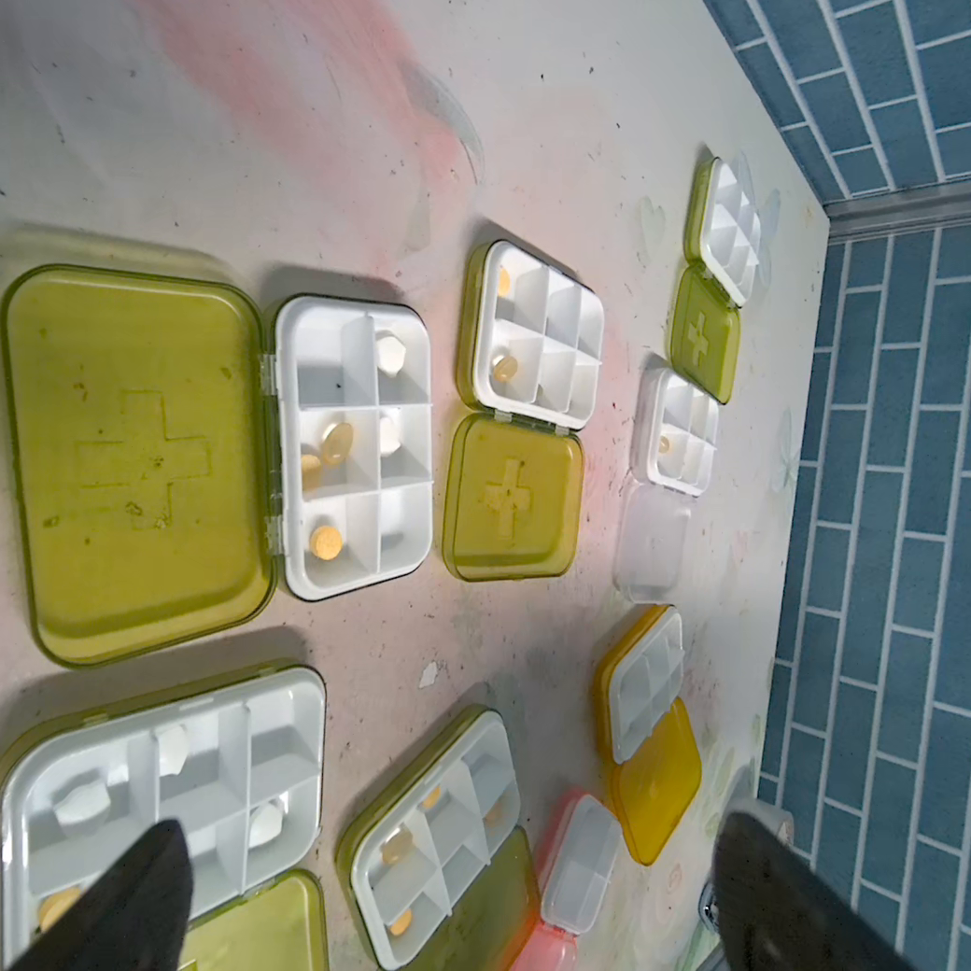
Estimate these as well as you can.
fingertips to the white tray at pixel 251,726 along approach axis: 3.2 in.
left or right the white tray at pixel 251,726: Left.
